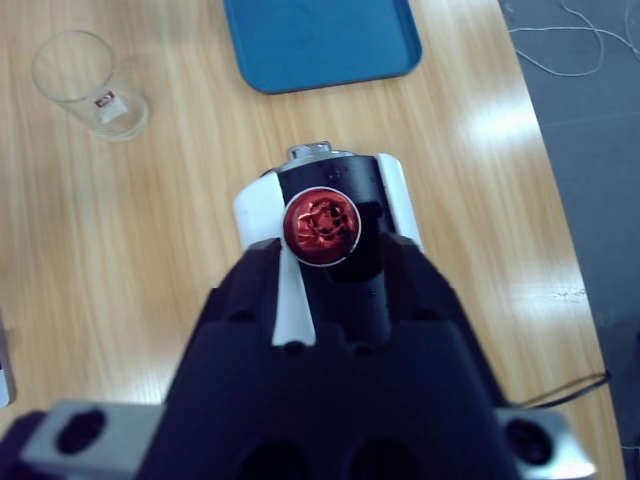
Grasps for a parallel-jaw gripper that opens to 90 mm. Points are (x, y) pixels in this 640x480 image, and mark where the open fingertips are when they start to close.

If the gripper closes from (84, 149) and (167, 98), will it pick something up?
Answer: No

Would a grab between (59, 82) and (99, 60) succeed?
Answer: No

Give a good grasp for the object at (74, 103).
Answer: [[50, 114], [127, 56]]

